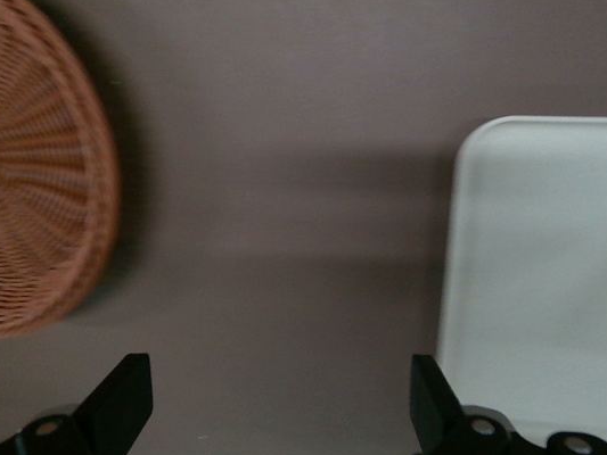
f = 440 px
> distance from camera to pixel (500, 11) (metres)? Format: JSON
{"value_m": 0.278}
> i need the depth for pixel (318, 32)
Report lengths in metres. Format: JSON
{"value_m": 0.303}
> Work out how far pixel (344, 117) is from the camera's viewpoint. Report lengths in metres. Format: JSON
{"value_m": 0.317}
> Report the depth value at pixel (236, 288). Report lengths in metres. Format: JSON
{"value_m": 0.375}
